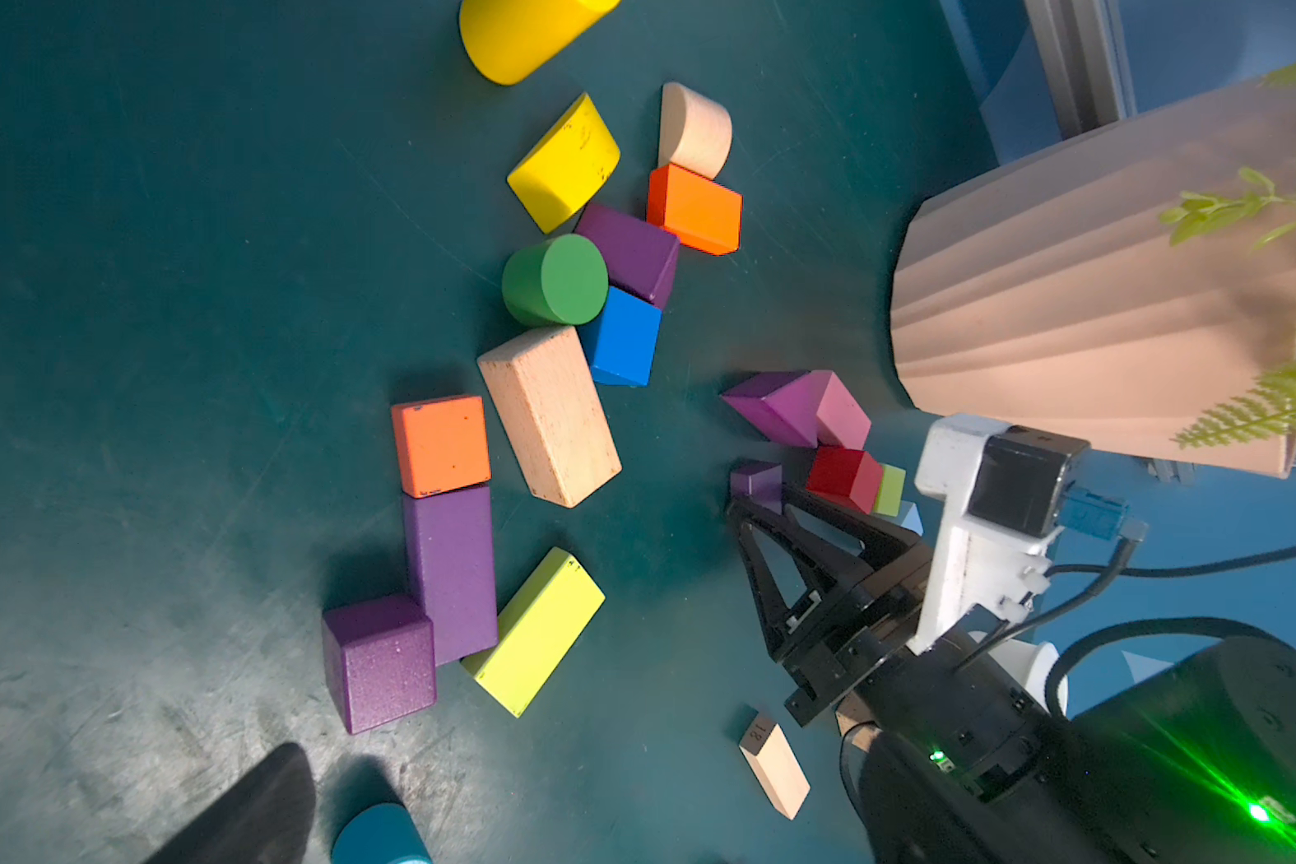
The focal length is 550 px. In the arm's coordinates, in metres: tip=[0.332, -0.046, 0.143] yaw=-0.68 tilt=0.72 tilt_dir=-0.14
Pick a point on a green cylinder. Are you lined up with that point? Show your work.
Green cylinder: at (555, 276)
Going straight down, the gripper lands at: (364, 551)
Gap right in the image ≈ 0.060 m
Gap up in the image ≈ 0.091 m
Image right, in the arm's axes = (cos(yaw), sin(yaw)) = (cos(-0.68), sin(-0.68)) = (0.778, -0.629)
Image up, in the arm's axes = (-sin(yaw), cos(yaw)) = (0.629, 0.778)
Move = gap right * image right + gap up * image up = 0.060 * (0.778, -0.629) + 0.091 * (0.629, 0.778) = (0.104, 0.033) m
Goal = tip + move = (0.332, -0.046) + (0.104, 0.033) = (0.436, -0.013) m
Length of the move = sqrt(0.104^2 + 0.033^2) = 0.109 m
Lined up (within 0.02 m)? 0.109 >= 0.02, so no
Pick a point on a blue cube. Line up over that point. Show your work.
Blue cube: at (625, 339)
Going straight down, the gripper lands at: (364, 551)
Gap right in the image ≈ 0.094 m
Gap up in the image ≈ 0.071 m
Image right, in the arm's axes = (cos(yaw), sin(yaw)) = (cos(-0.68), sin(-0.68)) = (0.778, -0.629)
Image up, in the arm's axes = (-sin(yaw), cos(yaw)) = (0.629, 0.778)
Move = gap right * image right + gap up * image up = 0.094 * (0.778, -0.629) + 0.071 * (0.629, 0.778) = (0.118, -0.004) m
Goal = tip + move = (0.332, -0.046) + (0.118, -0.004) = (0.450, -0.050) m
Length of the move = sqrt(0.118^2 + (-0.004)^2) = 0.118 m
Lined up to begin with (within 0.02 m)? 0.118 >= 0.02, so no
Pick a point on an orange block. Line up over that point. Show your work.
Orange block: at (694, 210)
Going straight down, the gripper lands at: (364, 551)
Gap right in the image ≈ 0.146 m
Gap up in the image ≈ 0.127 m
Image right, in the arm's axes = (cos(yaw), sin(yaw)) = (cos(-0.68), sin(-0.68)) = (0.778, -0.629)
Image up, in the arm's axes = (-sin(yaw), cos(yaw)) = (0.629, 0.778)
Move = gap right * image right + gap up * image up = 0.146 * (0.778, -0.629) + 0.127 * (0.629, 0.778) = (0.193, 0.007) m
Goal = tip + move = (0.332, -0.046) + (0.193, 0.007) = (0.525, -0.039) m
Length of the move = sqrt(0.193^2 + 0.007^2) = 0.193 m
Lined up to begin with (within 0.02 m)? 0.193 >= 0.02, so no
